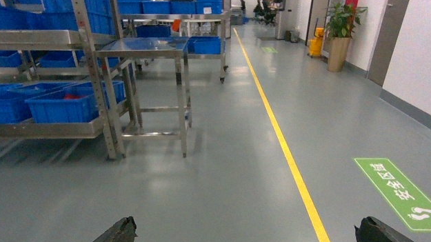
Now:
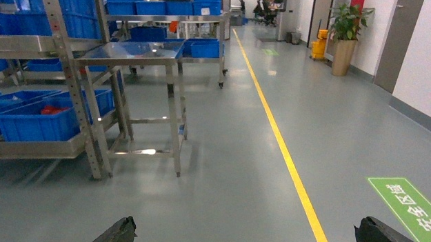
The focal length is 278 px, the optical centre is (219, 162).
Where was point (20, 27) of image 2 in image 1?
[44, 24]
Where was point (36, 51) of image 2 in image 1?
[66, 43]
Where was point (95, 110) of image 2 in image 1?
[112, 97]
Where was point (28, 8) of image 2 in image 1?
[53, 8]
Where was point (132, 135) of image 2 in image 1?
[141, 123]
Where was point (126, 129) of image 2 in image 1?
[136, 118]
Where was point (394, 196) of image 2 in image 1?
[376, 172]
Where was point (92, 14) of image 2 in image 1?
[107, 13]
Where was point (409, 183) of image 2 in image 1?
[390, 162]
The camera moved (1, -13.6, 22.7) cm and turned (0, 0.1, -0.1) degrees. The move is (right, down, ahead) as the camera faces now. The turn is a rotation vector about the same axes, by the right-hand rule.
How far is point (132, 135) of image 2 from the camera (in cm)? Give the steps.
In image 1: (141, 123)
Lens distortion: small
With the camera's turn undone = (141, 123) rotated by (0, -0.1, 0.1) degrees = (141, 123)
Shift in y = 123 − 135 = -12 px
Pixels from centre = 123 − 162 = -39 px
Depth = (focal length × move down − pixels from centre × move ahead) ÷ shift = (278 × (-13.6) − (-39) × 22.7) ÷ (-12) = (-3780.8 − (-885.3)) ÷ (-12) = -2895.5 ÷ (-12) = 241.3 cm
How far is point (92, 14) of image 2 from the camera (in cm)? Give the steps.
In image 1: (107, 13)
Lens distortion: small
With the camera's turn undone = (107, 13) rotated by (0, -0.1, 0.1) degrees = (107, 13)
Shift in x = 107 − 92 = 15 px
Pixels from centre = 107 − 219 = -112 px
Depth = (focal length × move right − pixels from centre × move ahead) ÷ shift = (278 × 1 − (-112) × 22.7) ÷ 15 = (278 − (-2542.4)) ÷ 15 = 2820.4 ÷ 15 = 188.0 cm
